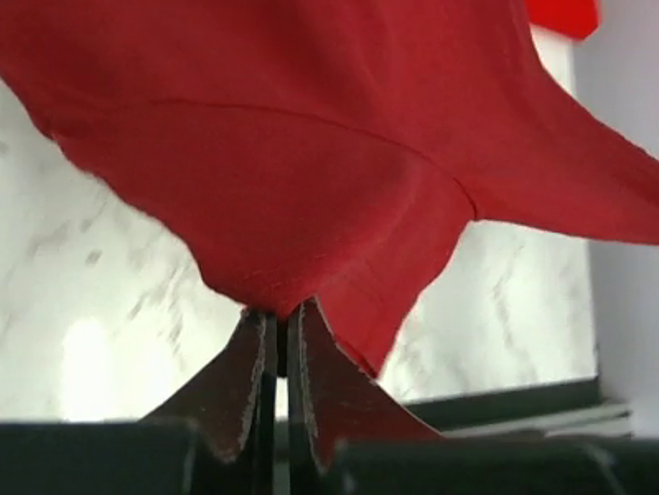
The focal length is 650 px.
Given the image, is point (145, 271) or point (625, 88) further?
point (625, 88)

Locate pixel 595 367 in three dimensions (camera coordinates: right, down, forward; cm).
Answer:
(36.0, 16.1, 90.2)

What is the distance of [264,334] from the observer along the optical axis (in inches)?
4.36

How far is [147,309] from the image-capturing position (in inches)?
20.33

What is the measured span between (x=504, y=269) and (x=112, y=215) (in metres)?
0.486

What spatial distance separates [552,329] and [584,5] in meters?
0.454

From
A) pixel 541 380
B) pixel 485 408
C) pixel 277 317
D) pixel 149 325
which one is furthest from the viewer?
pixel 541 380

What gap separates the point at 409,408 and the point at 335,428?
635 millimetres

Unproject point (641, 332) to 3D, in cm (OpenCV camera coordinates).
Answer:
(43.2, 11.7, 92.3)

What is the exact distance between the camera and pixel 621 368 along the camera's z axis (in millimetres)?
943

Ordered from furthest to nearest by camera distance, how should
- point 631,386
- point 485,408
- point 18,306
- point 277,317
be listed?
1. point 631,386
2. point 485,408
3. point 18,306
4. point 277,317

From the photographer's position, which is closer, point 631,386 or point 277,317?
point 277,317

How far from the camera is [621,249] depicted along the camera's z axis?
3.084 feet

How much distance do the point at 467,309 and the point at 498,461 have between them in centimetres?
73.4

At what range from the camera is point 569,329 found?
2.852 feet

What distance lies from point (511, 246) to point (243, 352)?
74.8 cm

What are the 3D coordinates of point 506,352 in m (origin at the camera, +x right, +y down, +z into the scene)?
(0.209, 0.124, 0.786)

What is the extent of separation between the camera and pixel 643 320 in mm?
921

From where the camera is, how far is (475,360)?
0.751 m

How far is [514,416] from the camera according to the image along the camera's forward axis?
2.588 ft

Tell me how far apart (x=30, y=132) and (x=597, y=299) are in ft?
2.593

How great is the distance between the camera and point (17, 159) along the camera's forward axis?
1.521 ft

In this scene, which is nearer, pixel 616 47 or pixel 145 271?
pixel 145 271
